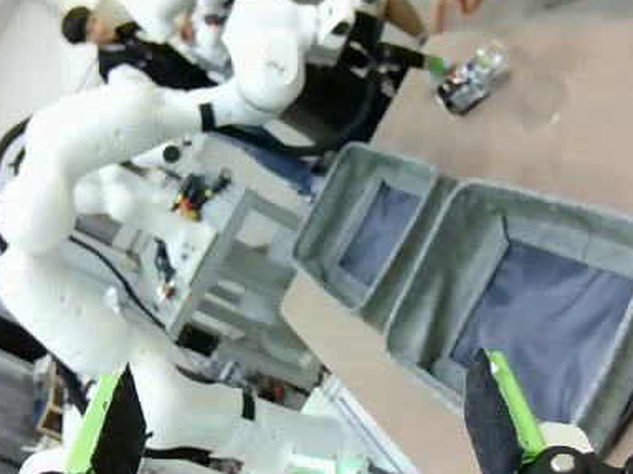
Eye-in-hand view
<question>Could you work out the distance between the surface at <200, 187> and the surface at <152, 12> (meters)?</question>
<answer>~0.744m</answer>
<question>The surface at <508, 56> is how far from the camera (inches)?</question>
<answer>~33.4in</answer>
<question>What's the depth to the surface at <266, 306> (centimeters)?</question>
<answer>~245.7cm</answer>
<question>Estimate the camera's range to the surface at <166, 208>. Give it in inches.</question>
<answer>~85.7in</answer>
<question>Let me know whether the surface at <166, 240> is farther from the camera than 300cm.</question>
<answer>no</answer>
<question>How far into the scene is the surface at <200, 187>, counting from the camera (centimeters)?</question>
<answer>~243.9cm</answer>
